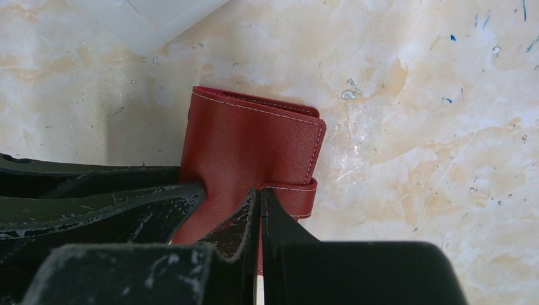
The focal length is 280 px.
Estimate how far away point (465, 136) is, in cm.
16.5
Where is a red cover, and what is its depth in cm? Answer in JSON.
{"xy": [255, 136], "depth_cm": 15.1}
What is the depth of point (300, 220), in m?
0.182
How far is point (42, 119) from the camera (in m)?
0.170
